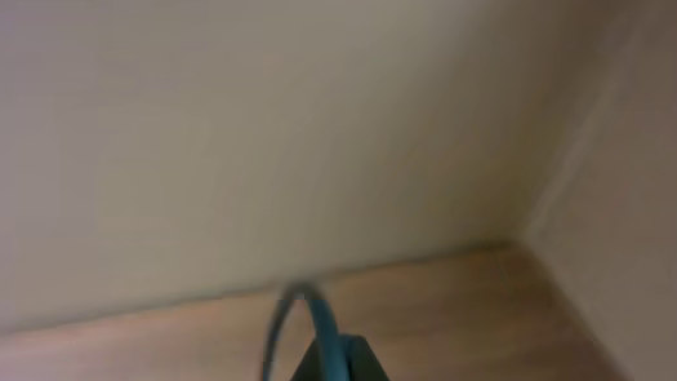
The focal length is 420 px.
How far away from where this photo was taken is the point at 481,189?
67.9 centimetres

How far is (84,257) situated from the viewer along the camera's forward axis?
1.837 feet

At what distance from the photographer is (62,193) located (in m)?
0.49

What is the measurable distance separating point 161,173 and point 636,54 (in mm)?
605

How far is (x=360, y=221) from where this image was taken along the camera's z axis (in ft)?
2.17

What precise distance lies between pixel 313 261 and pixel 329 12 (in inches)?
15.77

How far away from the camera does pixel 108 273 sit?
58.9 cm

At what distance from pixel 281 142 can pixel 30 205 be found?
0.994 ft

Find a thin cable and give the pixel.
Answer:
(330, 341)

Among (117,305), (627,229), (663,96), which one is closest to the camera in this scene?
(663,96)

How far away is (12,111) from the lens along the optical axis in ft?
1.36

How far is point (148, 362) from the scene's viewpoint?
59.6 centimetres

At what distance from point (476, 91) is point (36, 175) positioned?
1.748ft

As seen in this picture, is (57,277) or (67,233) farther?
(57,277)

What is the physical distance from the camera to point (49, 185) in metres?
0.48

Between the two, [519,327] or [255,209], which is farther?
[519,327]

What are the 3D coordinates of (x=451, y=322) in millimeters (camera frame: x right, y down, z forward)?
(183, 212, 667)

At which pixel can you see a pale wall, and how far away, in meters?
[255,111], 0.484 meters

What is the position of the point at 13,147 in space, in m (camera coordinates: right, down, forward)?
(-0.341, -0.045, 0.438)
